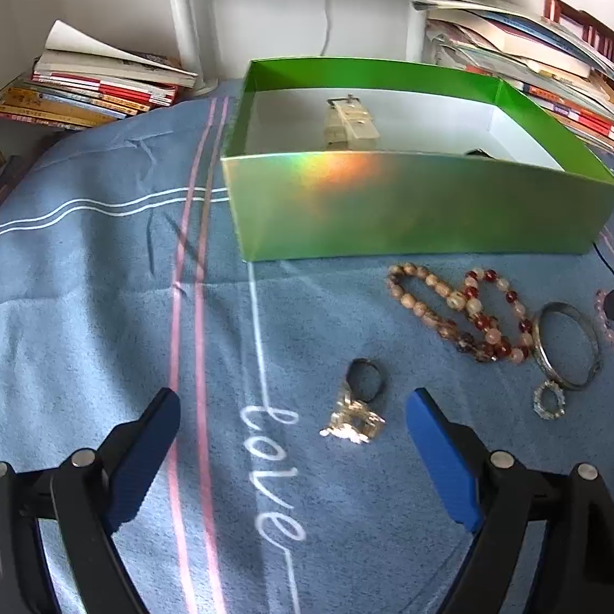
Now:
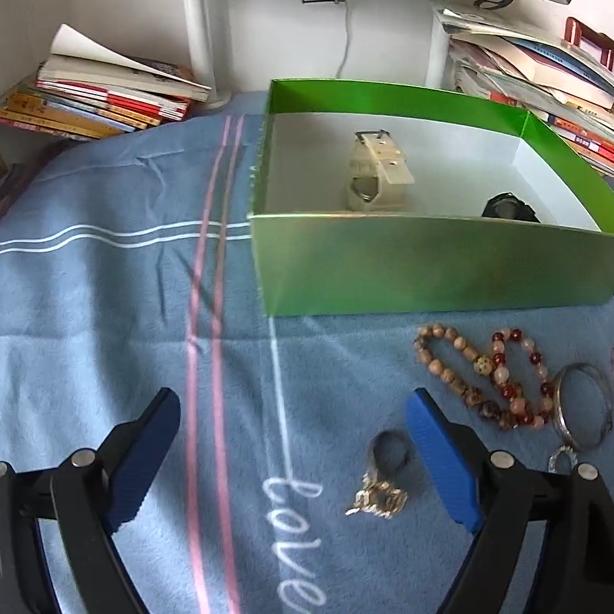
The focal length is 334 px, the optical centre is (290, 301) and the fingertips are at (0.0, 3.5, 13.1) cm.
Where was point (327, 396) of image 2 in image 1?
[301, 329]
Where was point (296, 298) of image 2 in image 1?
[272, 243]
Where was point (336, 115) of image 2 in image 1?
[313, 90]
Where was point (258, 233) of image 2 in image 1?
[232, 178]
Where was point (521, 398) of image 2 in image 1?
[496, 330]
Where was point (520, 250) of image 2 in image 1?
[487, 190]
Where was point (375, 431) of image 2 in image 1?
[349, 359]
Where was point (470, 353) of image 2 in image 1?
[443, 289]
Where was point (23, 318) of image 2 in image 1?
[21, 286]
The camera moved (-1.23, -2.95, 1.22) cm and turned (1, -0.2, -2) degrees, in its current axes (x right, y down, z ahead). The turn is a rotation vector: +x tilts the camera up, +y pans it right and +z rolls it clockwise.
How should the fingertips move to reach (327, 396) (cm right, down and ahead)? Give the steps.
In image 1: (301, 329)
Lens distortion: small
Without the rotation = (301, 329) rotated by (-1, 0.2, 2) degrees = (301, 335)
Disparity in y = 335 − 396 = -61 px
Pixels from centre = 335 − 301 = 34 px
Depth = (focal length × move down − pixels from centre × move ahead) / disparity = (334 × (-2.95) − 34 × 1.22) / (-61) = (-985.3 − 41.48) / (-61) = -1026.78 / (-61) = 16.8 cm
Right of the camera ≈ 1.9 cm
Down from the camera ≈ 5.0 cm
From the fingertips = (right, down, depth) − fingertips = (1.9, 5.0, 16.8) − (0.0, 3.5, 13.1) = (1.9, 1.5, 3.7) cm
Between the fingers? no
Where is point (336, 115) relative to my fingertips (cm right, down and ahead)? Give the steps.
In image 1: (313, 90)
Lens distortion: too large to triangulate
Depth by eye ≈ 27.5 cm
Right of the camera ≈ 4.3 cm
Down from the camera ≈ -17.4 cm
From the fingertips = (right, down, depth) − fingertips = (4.3, -17.4, 27.5) − (0.0, 3.5, 13.1) = (4.3, -20.9, 14.4) cm
Between the fingers? no
